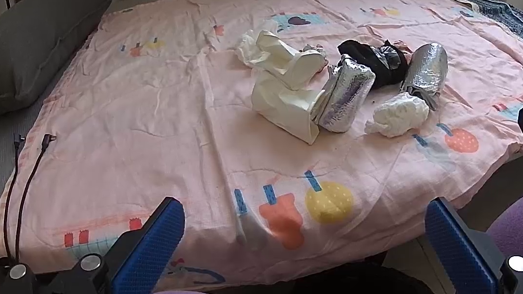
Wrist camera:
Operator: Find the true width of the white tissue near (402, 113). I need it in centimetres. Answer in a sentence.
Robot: To grasp the white tissue near (402, 113), the gripper must open about 4.3 centimetres.
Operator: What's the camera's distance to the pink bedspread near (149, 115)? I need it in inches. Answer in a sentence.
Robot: The distance from the camera to the pink bedspread near (149, 115) is 14.6 inches.
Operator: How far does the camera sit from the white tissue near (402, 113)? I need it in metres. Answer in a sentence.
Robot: The distance from the camera to the white tissue near (402, 113) is 0.328 metres.
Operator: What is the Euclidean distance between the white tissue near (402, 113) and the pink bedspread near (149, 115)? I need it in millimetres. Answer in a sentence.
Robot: Taking depth into account, the white tissue near (402, 113) and the pink bedspread near (149, 115) are 325 millimetres apart.
